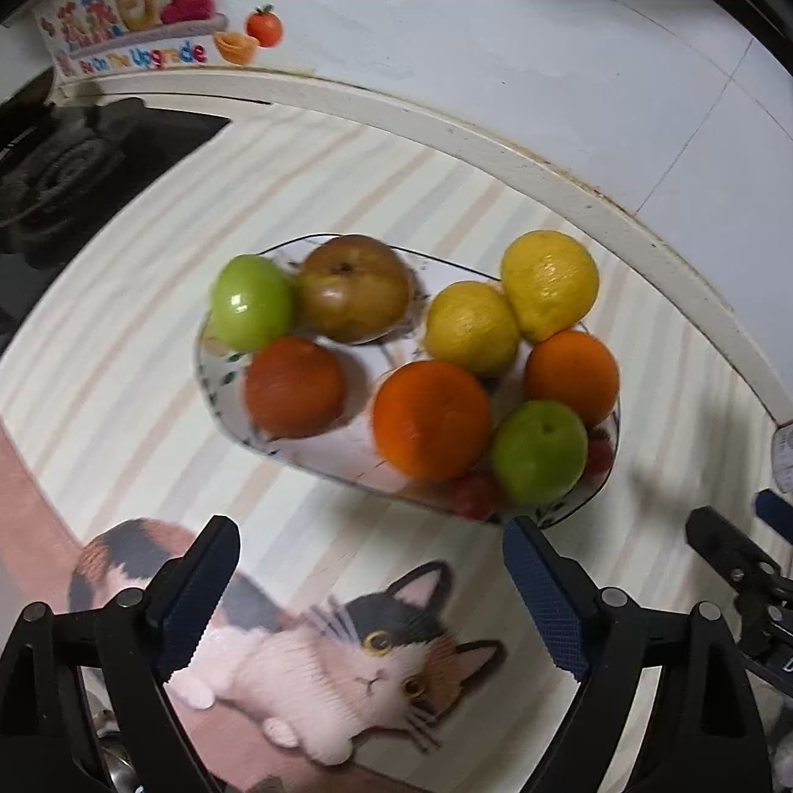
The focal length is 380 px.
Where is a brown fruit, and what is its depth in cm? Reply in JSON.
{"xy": [354, 285], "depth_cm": 18.8}
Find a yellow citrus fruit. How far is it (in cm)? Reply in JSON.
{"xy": [548, 274], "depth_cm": 17.7}
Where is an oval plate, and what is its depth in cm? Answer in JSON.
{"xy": [344, 453], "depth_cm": 21.1}
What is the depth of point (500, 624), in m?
0.20
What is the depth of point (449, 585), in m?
0.21
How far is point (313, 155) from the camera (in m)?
0.30
